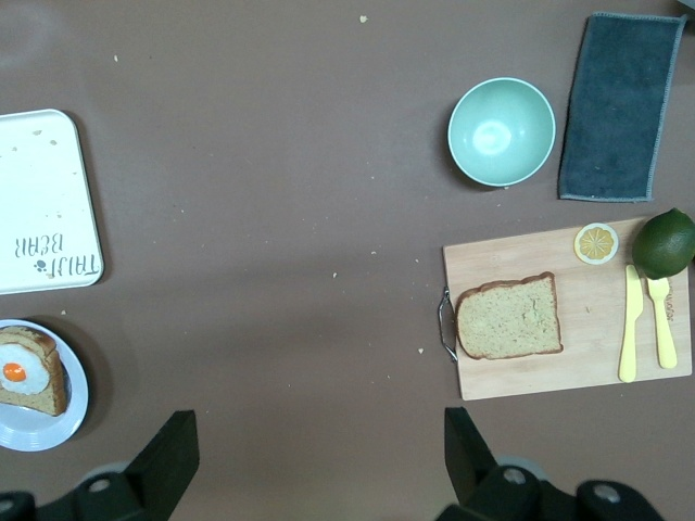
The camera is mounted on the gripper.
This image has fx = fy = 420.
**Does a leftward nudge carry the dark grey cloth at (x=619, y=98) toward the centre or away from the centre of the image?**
toward the centre

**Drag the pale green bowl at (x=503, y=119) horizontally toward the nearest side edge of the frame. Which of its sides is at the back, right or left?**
left

